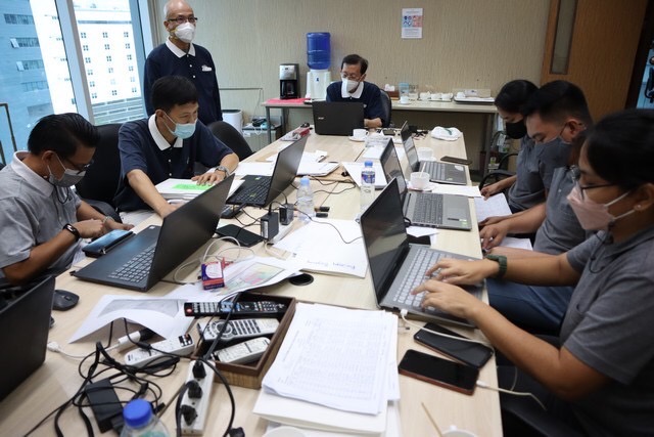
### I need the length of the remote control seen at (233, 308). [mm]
196 mm

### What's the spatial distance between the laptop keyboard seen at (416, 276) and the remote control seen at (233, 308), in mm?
411 mm

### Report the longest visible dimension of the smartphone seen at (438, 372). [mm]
136 mm

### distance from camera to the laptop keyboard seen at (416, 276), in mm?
1208 mm

